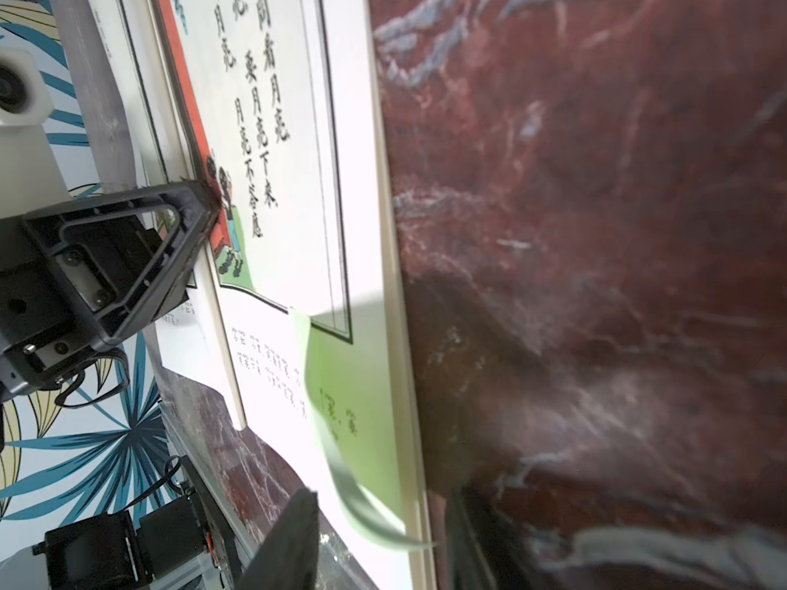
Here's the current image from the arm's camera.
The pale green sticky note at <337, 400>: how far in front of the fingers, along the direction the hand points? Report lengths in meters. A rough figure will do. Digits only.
0.03
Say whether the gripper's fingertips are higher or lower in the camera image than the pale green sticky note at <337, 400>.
lower
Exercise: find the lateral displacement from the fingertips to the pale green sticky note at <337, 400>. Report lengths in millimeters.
left 14
